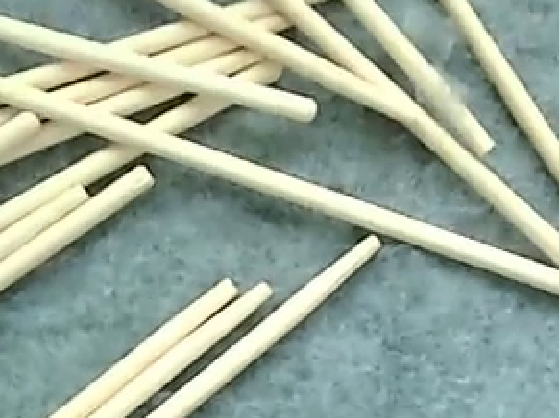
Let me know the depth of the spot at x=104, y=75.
211 mm
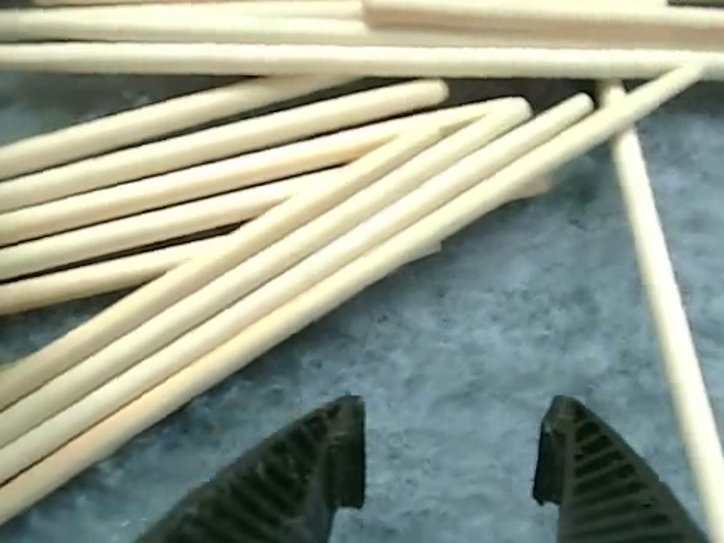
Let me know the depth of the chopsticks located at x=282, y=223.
135 mm
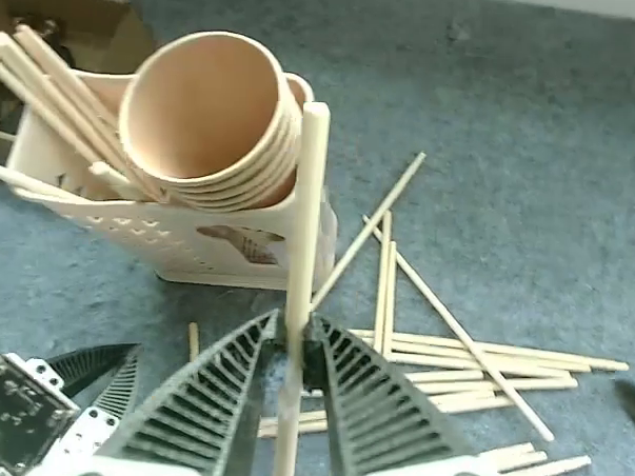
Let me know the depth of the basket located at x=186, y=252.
298 mm
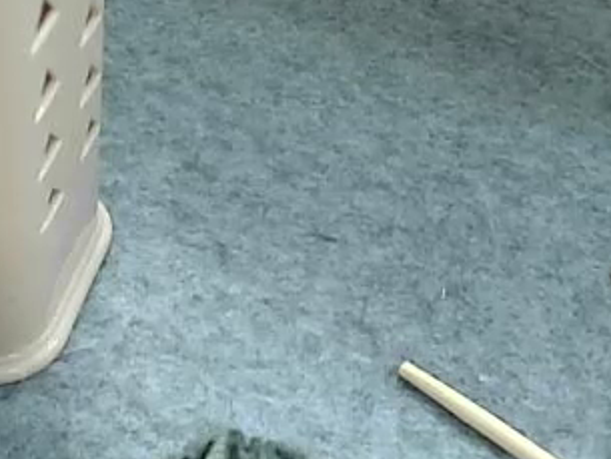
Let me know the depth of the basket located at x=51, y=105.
186 mm
